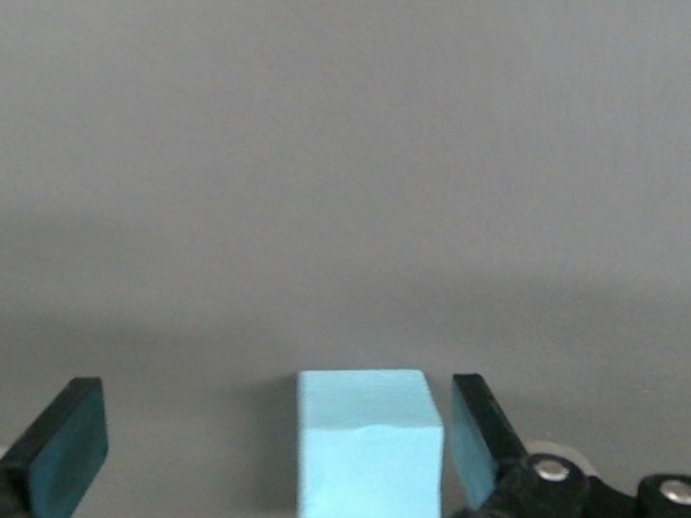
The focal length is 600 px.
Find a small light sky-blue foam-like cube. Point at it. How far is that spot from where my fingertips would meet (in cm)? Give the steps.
Where the fingertips would meet: pixel (280, 414), depth ≈ 16.4 cm
Small light sky-blue foam-like cube: pixel (367, 457), depth ≈ 25.6 cm
Forward = object depth - fingertip depth = 25.6 - 16.4 = 9.2 cm
Right of the fingertips ≈ 3.2 cm
Down from the fingertips ≈ 5.3 cm
Straight-line distance = sqrt(forward^2 + right^2 + down^2) = sqrt(9.2^2 + 3.2^2 + 5.3^2) = 11.1 cm
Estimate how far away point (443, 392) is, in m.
0.30
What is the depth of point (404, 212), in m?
0.29
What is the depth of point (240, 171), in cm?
29.0
